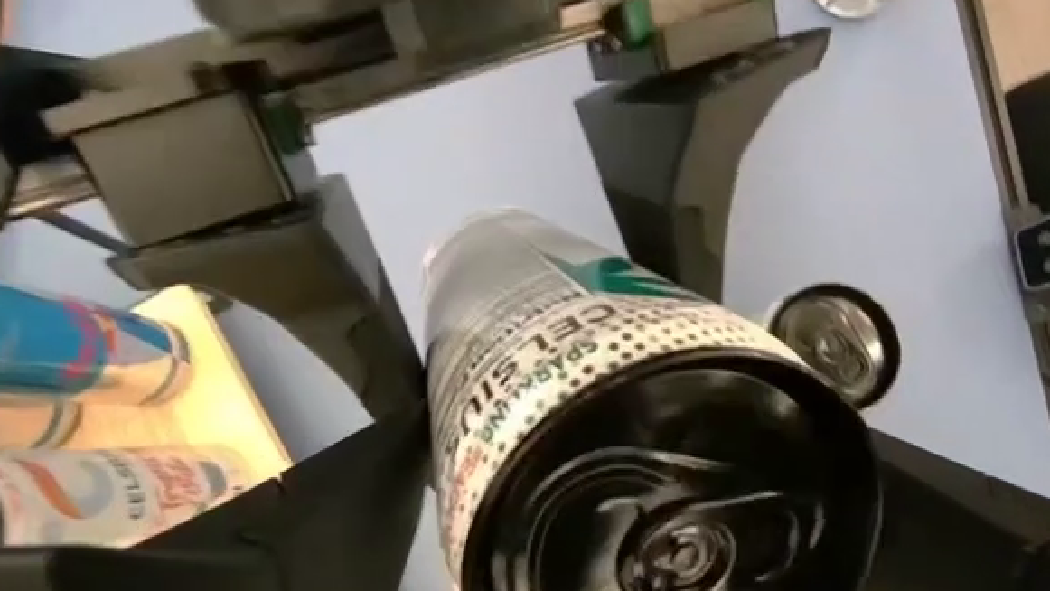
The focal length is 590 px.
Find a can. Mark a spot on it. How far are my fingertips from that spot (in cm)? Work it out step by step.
Where the fingertips would meet: pixel (611, 430), depth: about 11.0 cm
Can: pixel (71, 349), depth: about 25.6 cm
Forward = object depth - fingertip depth = 25.6 - 11.0 = 14.6 cm
Right of the fingertips: about -22.5 cm
Down from the fingertips: about -1.0 cm
Total distance = sqrt(forward^2 + right^2 + down^2) = sqrt(14.6^2 + (-22.5)^2 + (-1.0)^2) = 26.8 cm
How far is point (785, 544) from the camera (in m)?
0.08
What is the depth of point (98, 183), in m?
0.08
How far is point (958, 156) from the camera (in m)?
0.43
